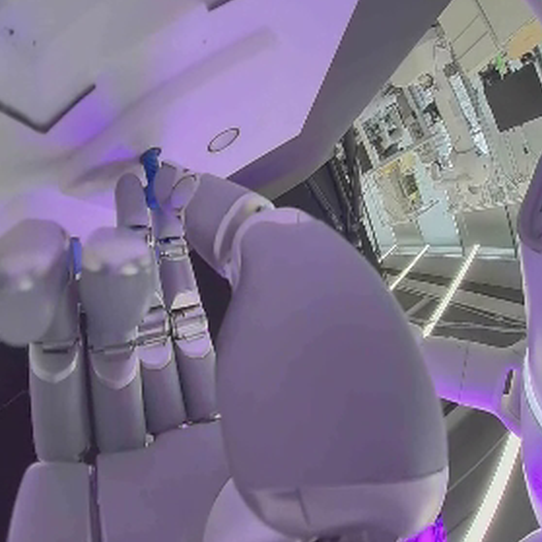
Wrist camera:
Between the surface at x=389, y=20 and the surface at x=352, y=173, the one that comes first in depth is the surface at x=389, y=20.
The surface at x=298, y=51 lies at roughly 12.0 centimeters from the camera.
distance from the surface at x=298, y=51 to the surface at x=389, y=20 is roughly 7.9 centimeters
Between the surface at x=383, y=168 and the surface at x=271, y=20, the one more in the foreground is the surface at x=271, y=20.
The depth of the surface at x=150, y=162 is 11.5 centimeters.
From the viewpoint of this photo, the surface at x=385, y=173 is 297.6 centimeters away.
